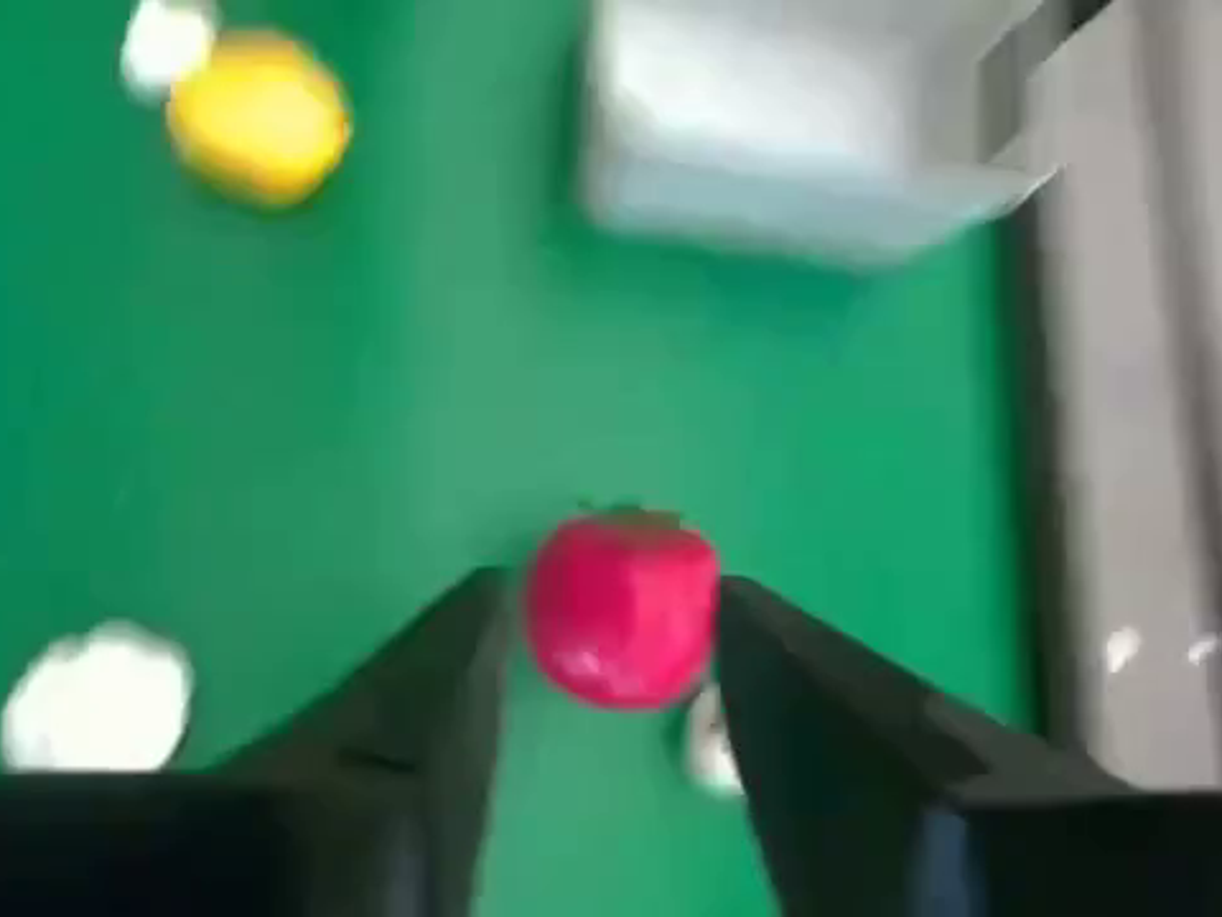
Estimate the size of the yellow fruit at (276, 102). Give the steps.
Physical size ≈ 6.5 cm
Endpoints: (210, 176), (314, 61)
Size in the image = √((314 − 210)² + (176 − 61)²) = 155 px
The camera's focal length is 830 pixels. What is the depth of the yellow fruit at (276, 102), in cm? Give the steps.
Distance = focal length × physical size / size in the image = 830 × 6.5 / 155 = 34.8 cm
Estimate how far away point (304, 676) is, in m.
0.325
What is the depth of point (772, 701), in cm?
8.5
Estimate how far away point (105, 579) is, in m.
0.318
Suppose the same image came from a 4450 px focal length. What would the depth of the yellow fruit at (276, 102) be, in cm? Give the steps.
Distance = focal length × physical size / size in the image = 4450 × 6.5 / 155 = 186.6 cm
